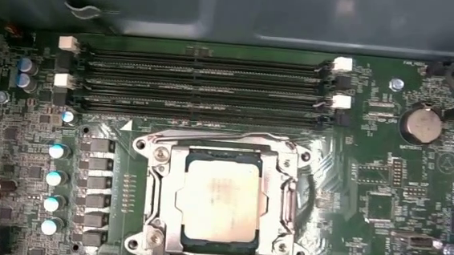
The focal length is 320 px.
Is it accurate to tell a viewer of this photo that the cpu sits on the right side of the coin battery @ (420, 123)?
No
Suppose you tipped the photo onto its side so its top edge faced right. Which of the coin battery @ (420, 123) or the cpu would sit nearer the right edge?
The coin battery
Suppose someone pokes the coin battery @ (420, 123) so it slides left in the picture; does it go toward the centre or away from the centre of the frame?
Toward the centre
